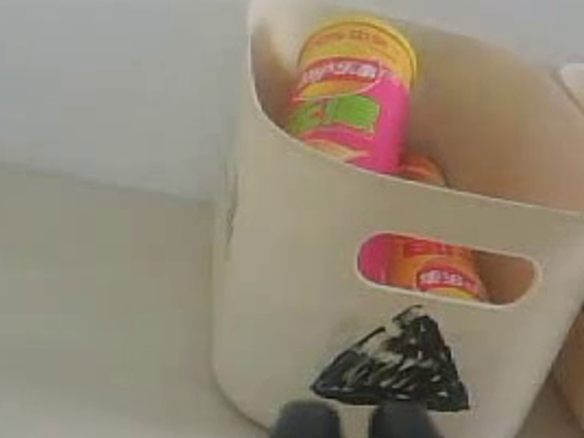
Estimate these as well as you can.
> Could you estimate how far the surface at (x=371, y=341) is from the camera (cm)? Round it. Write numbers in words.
Forty-six centimetres
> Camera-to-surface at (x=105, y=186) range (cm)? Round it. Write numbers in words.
Sixty-eight centimetres
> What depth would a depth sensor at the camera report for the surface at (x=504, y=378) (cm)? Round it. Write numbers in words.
Forty-seven centimetres
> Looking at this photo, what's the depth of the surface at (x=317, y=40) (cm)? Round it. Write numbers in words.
Sixty-one centimetres
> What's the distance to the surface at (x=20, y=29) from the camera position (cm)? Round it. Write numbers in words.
Sixty-three centimetres
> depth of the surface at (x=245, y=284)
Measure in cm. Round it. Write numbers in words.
Forty-eight centimetres
